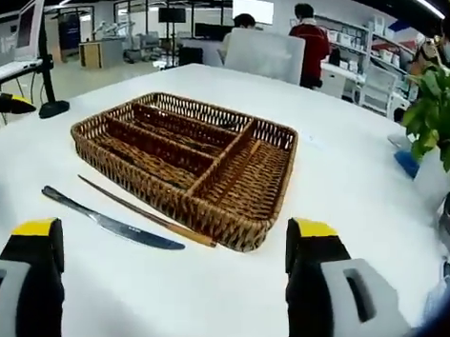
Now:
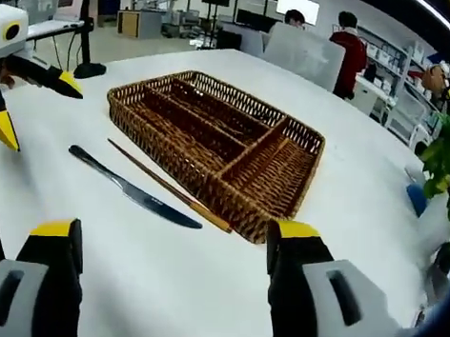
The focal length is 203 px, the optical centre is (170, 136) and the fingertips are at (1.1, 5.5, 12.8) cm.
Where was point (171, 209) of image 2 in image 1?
[149, 234]
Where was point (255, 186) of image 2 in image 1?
[232, 195]
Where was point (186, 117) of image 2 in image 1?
[150, 141]
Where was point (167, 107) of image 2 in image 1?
[131, 133]
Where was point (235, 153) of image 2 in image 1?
[204, 167]
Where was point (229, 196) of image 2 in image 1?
[204, 211]
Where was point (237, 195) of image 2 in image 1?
[211, 209]
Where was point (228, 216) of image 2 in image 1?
[209, 231]
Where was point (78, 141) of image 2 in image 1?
[50, 181]
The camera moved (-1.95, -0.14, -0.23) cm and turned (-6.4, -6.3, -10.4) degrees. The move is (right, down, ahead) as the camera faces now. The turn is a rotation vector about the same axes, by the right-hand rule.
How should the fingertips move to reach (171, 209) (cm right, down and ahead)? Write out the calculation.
Same point in image 1: (149, 234)
Lens distortion: too large to triangulate
Estimated depth ≈ 23.0 cm
Right of the camera ≈ 0.1 cm
Down from the camera ≈ 8.7 cm
From the fingertips = (right, down, depth) − fingertips = (0.1, 8.7, 23.0) − (1.1, 5.5, 12.8) = (-1.0, 3.2, 10.2) cm
Between the fingers? no
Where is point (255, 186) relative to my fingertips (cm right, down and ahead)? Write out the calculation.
Same point in image 1: (232, 195)
Lens distortion: too large to triangulate
Estimated depth ≈ 26.5 cm
Right of the camera ≈ 12.1 cm
Down from the camera ≈ 7.1 cm
From the fingertips = (right, down, depth) − fingertips = (12.1, 7.1, 26.5) − (1.1, 5.5, 12.8) = (11.0, 1.6, 13.7) cm
Between the fingers? no
